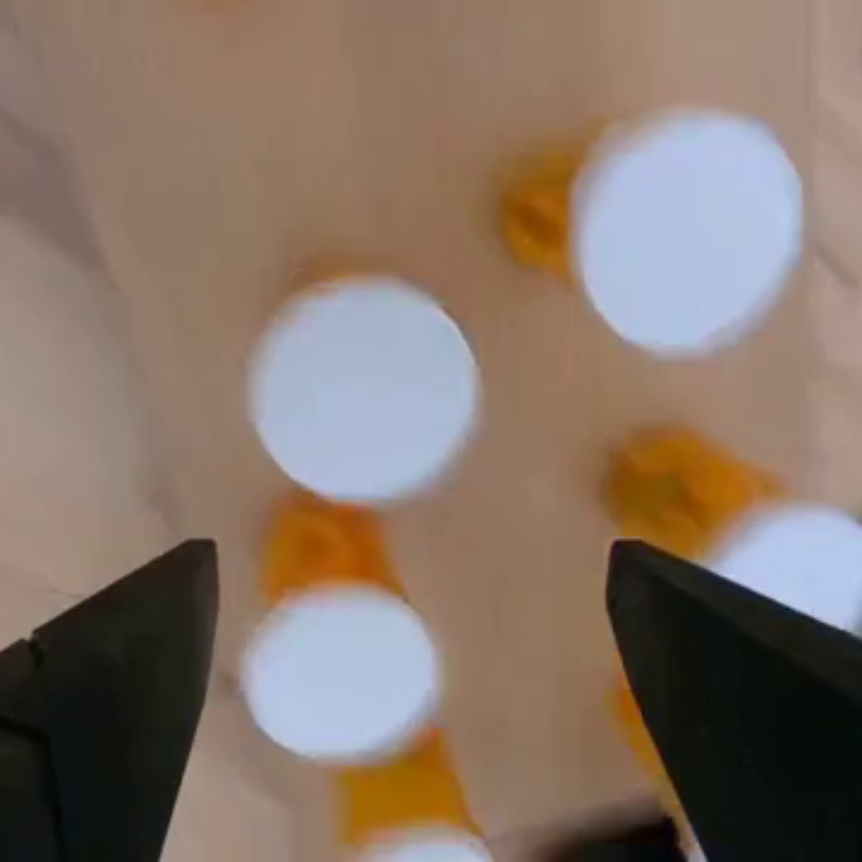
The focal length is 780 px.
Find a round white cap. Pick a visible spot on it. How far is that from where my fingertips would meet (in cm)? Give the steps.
Where the fingertips would meet: pixel (421, 568), depth ≈ 10.9 cm
Round white cap: pixel (341, 659), depth ≈ 17.5 cm
Ahead = object depth - fingertip depth = 17.5 - 10.9 = 6.6 cm
Right of the fingertips ≈ -1.2 cm
Down from the fingertips ≈ 3.2 cm
Total distance = sqrt(ahead^2 + right^2 + down^2) = sqrt(6.6^2 + (-1.2)^2 + 3.2^2) = 7.4 cm
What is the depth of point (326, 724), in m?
0.180
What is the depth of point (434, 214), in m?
0.205
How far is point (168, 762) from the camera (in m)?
0.085
